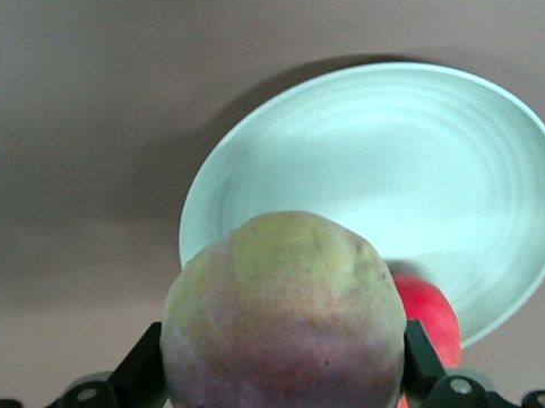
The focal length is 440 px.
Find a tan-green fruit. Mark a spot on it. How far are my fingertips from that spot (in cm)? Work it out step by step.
Where the fingertips would meet: pixel (287, 333), depth: about 16.4 cm
Tan-green fruit: pixel (282, 341), depth: about 11.9 cm
Forward = object depth - fingertip depth = 11.9 - 16.4 = -4.5 cm
Right of the fingertips: about 0.2 cm
Down from the fingertips: about -1.4 cm
Straight-line distance = sqrt(forward^2 + right^2 + down^2) = sqrt((-4.5)^2 + 0.2^2 + (-1.4)^2) = 4.7 cm
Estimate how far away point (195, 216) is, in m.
0.238
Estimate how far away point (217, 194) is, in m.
0.240
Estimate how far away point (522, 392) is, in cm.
38.8
